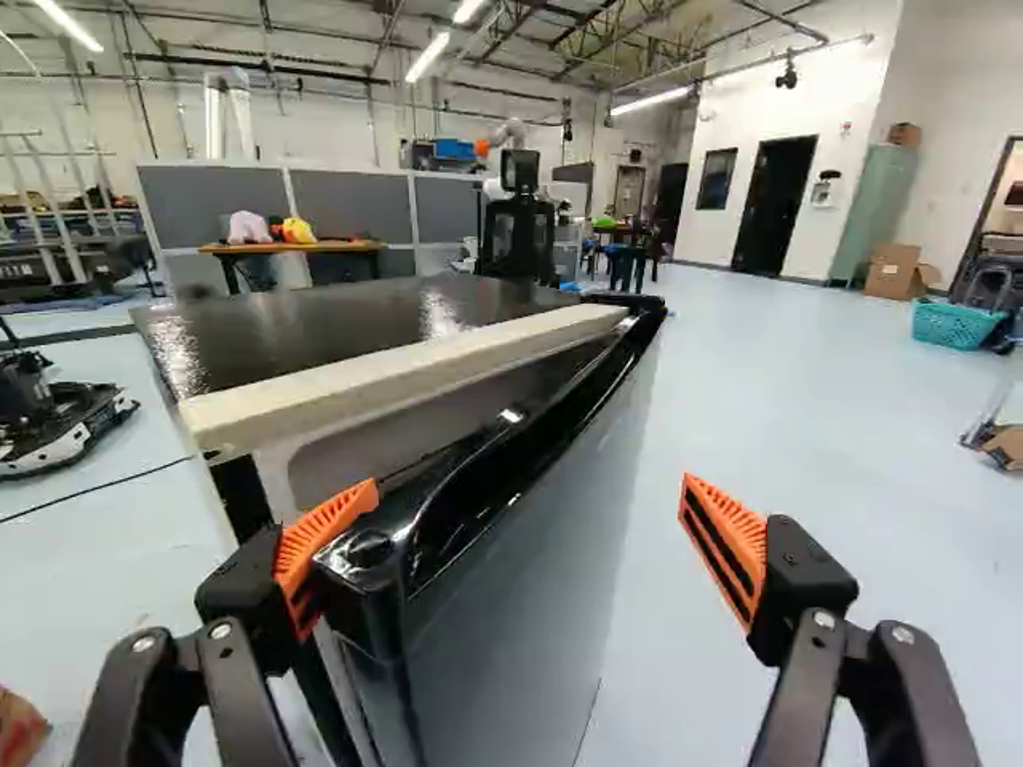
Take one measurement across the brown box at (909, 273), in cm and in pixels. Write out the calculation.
Physical size ≈ 87.3 cm
Edge pixels: (869, 266), (938, 279)
Size in pixels = sqrt((938 - 869)^2 + (279 - 266)^2) = 70 px
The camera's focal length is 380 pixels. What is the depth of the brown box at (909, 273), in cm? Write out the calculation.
Depth = focal length * physical size / size in pixels = 380 * 87.3 / 70 = 473.9 cm
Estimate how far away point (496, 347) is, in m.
0.320
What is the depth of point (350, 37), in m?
4.998
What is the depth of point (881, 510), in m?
1.322
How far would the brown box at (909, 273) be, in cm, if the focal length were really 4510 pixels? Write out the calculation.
Depth = focal length * physical size / size in pixels = 4510 * 87.3 / 70 = 5624.6 cm
